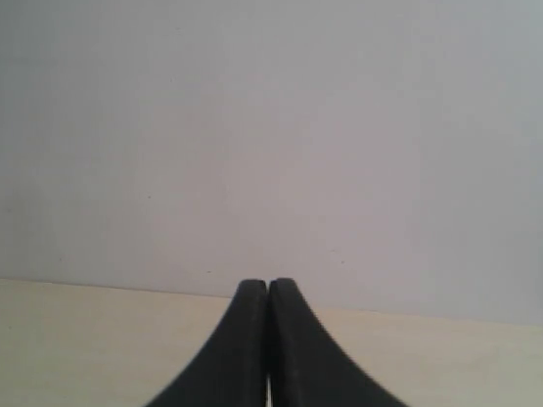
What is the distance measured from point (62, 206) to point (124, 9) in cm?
32.7

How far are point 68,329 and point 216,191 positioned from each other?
29.3 centimetres

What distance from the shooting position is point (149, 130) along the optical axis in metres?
0.709

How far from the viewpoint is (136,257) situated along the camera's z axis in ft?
2.602

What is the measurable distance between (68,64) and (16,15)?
0.095 m

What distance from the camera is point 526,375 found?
0.659 metres

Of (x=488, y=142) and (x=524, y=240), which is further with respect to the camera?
(x=524, y=240)

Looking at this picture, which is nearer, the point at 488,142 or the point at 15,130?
the point at 488,142

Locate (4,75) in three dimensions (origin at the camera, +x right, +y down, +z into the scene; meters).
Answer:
(-0.393, -0.188, 0.700)

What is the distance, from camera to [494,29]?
2.020 feet

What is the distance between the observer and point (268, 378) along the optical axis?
10.8 cm

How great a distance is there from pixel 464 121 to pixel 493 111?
0.039 meters

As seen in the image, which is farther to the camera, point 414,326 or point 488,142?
point 414,326

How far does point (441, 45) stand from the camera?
62.8 centimetres

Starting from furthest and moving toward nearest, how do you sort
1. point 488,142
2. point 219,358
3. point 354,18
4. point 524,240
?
point 524,240 → point 488,142 → point 354,18 → point 219,358

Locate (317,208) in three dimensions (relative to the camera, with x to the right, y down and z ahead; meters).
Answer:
(0.069, 0.008, 0.729)

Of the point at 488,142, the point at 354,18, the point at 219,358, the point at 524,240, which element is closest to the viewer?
the point at 219,358

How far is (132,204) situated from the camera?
0.757m

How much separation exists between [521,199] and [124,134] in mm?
581

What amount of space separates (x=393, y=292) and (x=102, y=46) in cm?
56.9

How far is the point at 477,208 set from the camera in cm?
70.6

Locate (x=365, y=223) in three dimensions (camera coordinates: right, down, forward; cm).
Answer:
(14.1, 3.0, 73.1)

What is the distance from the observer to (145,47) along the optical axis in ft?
2.180
